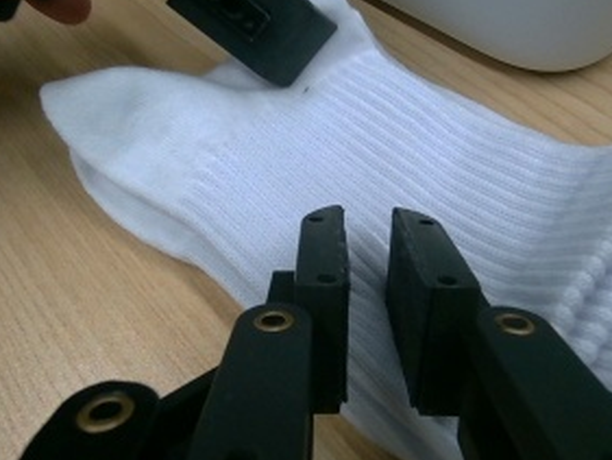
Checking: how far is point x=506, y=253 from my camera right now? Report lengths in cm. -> 10.6 centimetres
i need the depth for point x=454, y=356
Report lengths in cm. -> 7.3 centimetres
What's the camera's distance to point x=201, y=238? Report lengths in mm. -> 113 millimetres
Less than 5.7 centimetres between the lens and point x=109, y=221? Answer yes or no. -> no
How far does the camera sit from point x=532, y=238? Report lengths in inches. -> 4.2 inches
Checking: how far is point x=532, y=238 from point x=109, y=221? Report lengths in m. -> 0.108 metres
